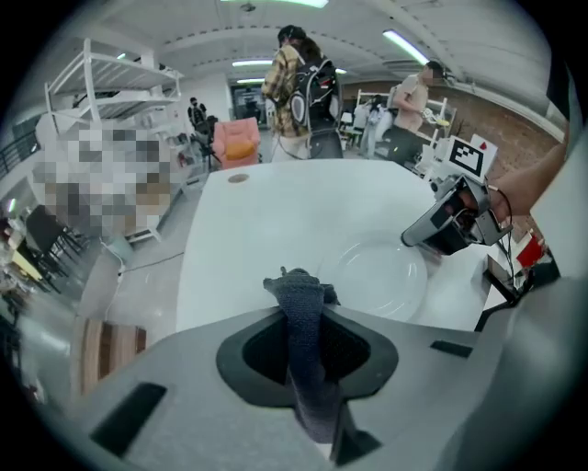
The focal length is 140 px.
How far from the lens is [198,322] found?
125 mm

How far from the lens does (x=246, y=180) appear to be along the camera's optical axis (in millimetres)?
342

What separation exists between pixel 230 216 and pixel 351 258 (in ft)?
0.735

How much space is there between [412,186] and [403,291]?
18.70 inches

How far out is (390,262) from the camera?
191mm

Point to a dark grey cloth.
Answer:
[302, 322]

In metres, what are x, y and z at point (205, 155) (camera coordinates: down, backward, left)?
(-1.627, -2.333, 1.924)

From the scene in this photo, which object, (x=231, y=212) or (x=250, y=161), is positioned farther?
(x=250, y=161)

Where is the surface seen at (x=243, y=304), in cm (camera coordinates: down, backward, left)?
(8.3, -14.8, 6.5)

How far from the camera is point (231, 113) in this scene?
4.854 m

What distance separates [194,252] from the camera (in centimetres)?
18.6

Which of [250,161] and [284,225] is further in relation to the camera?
[250,161]

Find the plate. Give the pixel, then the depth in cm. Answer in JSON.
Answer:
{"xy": [382, 276], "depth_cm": 17.7}

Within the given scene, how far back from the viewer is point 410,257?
7.61 inches

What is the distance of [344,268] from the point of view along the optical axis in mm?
186

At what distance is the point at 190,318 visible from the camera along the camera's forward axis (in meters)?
0.126

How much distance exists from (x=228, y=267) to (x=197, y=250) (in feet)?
0.217

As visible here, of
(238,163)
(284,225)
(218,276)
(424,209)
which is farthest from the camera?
(238,163)

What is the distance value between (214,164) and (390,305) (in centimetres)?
361.5
